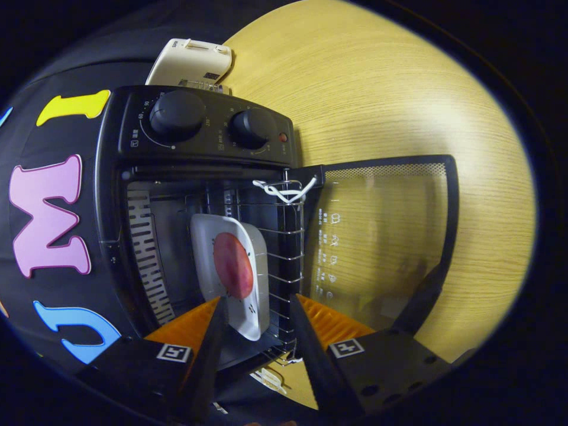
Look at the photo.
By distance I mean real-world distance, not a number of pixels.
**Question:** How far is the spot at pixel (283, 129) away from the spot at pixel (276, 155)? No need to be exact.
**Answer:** approximately 3 cm

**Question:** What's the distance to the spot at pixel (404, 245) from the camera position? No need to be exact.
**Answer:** approximately 15 cm

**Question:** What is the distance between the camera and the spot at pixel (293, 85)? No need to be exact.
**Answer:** approximately 19 cm

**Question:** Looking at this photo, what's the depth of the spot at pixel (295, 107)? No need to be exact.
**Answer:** approximately 20 cm

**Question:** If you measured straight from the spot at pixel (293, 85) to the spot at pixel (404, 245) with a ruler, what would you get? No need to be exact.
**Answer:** approximately 24 cm

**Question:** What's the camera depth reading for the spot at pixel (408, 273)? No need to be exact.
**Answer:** approximately 14 cm

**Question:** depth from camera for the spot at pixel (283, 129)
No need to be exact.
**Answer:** approximately 16 cm

